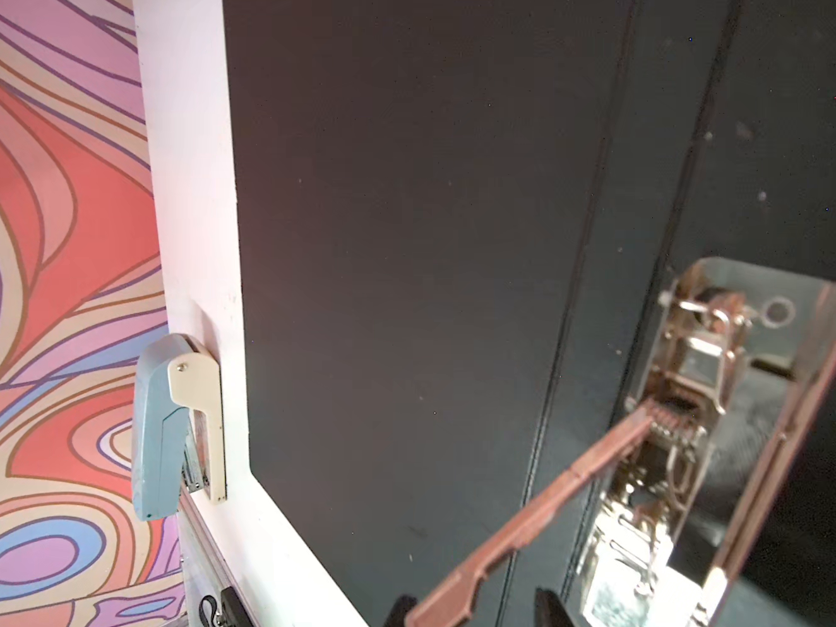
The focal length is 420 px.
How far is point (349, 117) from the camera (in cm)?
16.8
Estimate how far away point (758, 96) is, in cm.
8.0
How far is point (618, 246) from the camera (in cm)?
10.3
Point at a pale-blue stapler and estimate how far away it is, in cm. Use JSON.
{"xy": [175, 408], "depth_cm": 33.6}
